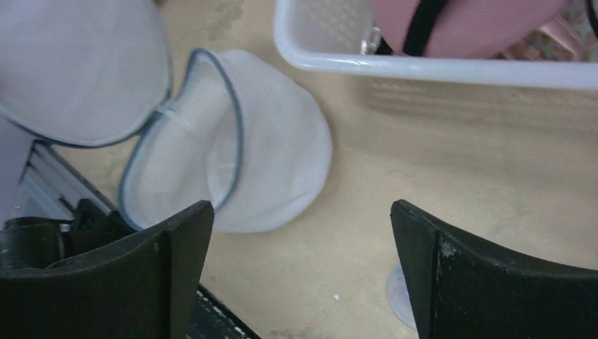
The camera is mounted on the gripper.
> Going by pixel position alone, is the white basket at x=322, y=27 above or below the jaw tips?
Above.
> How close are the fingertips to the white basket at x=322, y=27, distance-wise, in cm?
18.0 centimetres.
